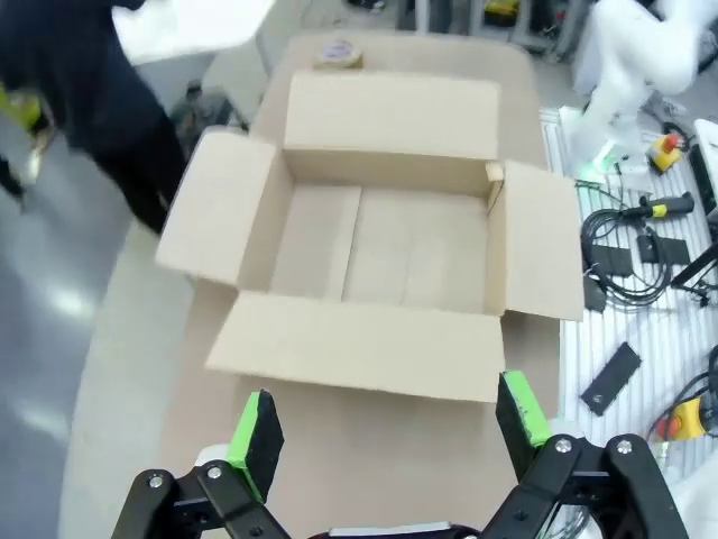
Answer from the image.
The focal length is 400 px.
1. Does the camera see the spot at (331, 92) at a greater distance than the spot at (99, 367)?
No.
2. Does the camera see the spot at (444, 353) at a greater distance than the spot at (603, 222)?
No.
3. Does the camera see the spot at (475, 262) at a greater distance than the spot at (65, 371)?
No.
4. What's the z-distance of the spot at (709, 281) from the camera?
That's 691 mm.
